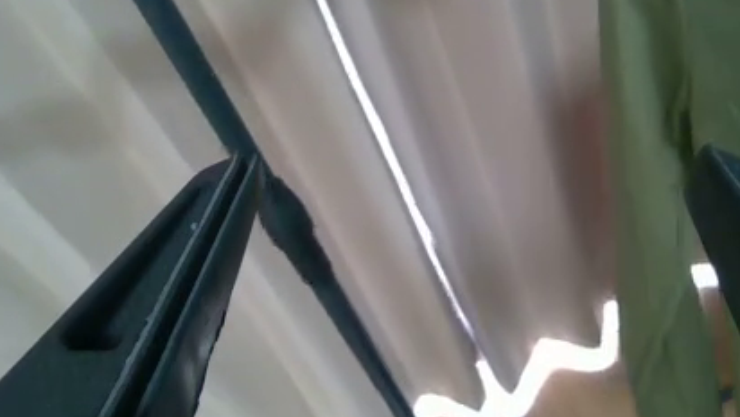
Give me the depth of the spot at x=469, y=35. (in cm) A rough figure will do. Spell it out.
Sixty-one centimetres.
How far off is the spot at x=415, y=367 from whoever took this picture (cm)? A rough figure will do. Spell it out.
Ninety-three centimetres.
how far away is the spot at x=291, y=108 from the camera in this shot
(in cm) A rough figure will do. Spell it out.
Sixty-two centimetres.
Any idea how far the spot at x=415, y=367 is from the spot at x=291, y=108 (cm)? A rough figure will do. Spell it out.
Fifty centimetres.
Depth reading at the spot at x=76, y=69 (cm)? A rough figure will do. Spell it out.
Fifty-five centimetres.
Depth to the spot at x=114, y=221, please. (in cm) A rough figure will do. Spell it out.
Sixty-six centimetres.
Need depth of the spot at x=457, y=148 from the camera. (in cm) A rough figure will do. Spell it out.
Seventy centimetres.
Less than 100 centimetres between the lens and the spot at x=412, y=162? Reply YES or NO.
YES.
